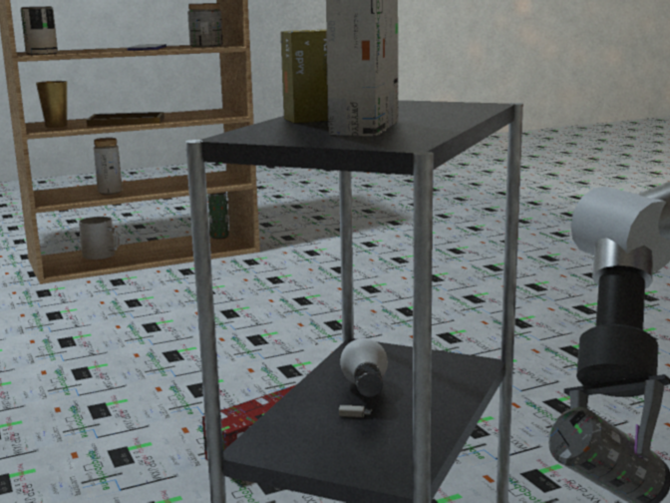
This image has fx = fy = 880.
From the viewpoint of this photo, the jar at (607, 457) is 869 millimeters away.
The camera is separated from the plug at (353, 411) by 825 millimeters.
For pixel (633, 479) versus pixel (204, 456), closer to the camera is pixel (633, 479).
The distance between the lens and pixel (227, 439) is 1267 millimeters.
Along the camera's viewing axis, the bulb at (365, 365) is 852 millimeters out.
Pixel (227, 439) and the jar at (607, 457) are 585 millimeters apart.
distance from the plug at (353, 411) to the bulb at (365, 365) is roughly 49 millimeters
